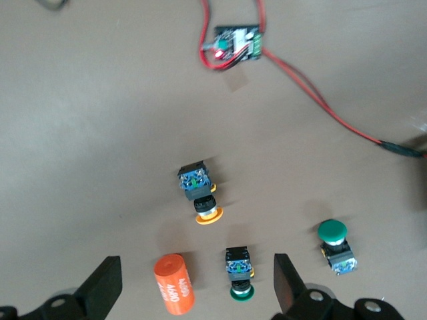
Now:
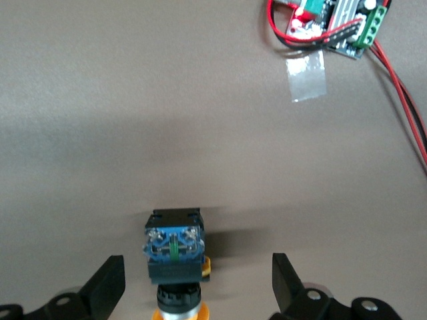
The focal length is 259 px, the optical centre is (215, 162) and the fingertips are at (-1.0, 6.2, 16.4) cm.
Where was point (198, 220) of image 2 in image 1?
[201, 166]
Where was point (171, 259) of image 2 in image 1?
[193, 187]
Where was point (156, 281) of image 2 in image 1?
[191, 199]
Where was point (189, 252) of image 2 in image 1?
[201, 182]
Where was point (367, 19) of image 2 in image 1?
[253, 42]
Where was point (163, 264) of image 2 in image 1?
[191, 190]
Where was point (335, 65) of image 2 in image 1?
[247, 68]
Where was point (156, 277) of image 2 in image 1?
[190, 197]
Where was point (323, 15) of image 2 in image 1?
[229, 48]
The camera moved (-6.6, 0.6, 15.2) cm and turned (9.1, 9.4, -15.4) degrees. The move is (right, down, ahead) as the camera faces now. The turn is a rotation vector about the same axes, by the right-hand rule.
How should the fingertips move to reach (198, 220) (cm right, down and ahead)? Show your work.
Match in image 1: (201, 166)
Lens distortion: small
Corrected for the turn = (201, 166) rotated by (-9.1, -9.4, 15.4) degrees = (151, 198)
Shift in x = 151 - 198 = -47 px
Pixels from centre = 151 - 215 = -64 px
Depth = (focal length * move right - pixels from centre * move ahead) / shift = (259 * (-6.6) - (-64) * 15.2) / (-47) = (-1709.4 - (-972.8)) / (-47) = -736.6 / (-47) = 15.7 cm
Right of the camera = (x - centre x) * depth / focal length = (198 - 215) * 15.7 / 259 = -1.0 cm
Down from the camera = (y - centre y) * depth / focal length = (220 - 162) * 15.7 / 259 = 3.5 cm
From the fingertips = (right, down, depth) - fingertips = (-1.0, 3.5, 15.7) - (-1.0, 6.2, 16.4) = (0.0, -2.7, -0.7) cm
Would the fingertips close on that exact spot? no
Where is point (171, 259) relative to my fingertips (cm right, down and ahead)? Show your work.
Match in image 1: (193, 187)
Lens distortion: small
Corrected for the turn = (193, 187) rotated by (-9.1, -9.4, 15.4) degrees = (136, 217)
Shift in y = 217 - 259 = -42 px
Pixels from centre = 217 - 162 = 55 px
Depth = (focal length * move down - pixels from centre * move ahead) / shift = (259 * 0.6 - 55 * 15.2) / (-42) = (155.4 - 836) / (-42) = -680.6 / (-42) = 16.2 cm
Right of the camera = (x - centre x) * depth / focal length = (171 - 215) * 16.2 / 259 = -2.8 cm
Down from the camera = (y - centre y) * depth / focal length = (259 - 162) * 16.2 / 259 = 6.1 cm
From the fingertips = (right, down, depth) - fingertips = (-2.8, 6.1, 16.2) - (-1.0, 6.2, 16.4) = (-1.8, -0.1, -0.2) cm
Would the fingertips close on that exact spot? yes
